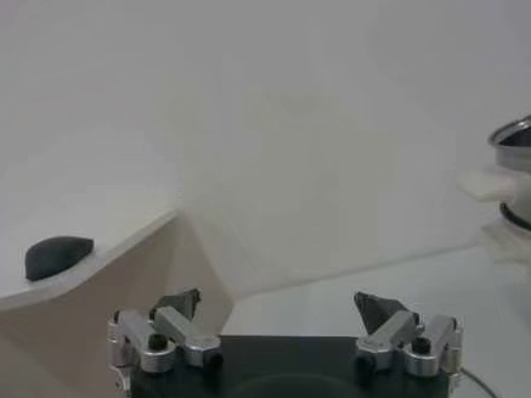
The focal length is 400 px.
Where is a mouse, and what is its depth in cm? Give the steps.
Position in the image: (55, 254)
Edge pixels: (25, 266), (92, 240)
Size in the image = sqrt((92 - 25)^2 + (266 - 240)^2) = 72 px
True size: about 9.0 cm
Distance = focal length * true size / size in the image = 400 * 9.0 / 72 = 50.0 cm
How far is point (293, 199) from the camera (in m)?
0.715
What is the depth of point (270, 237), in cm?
74.1
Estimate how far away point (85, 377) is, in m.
0.901
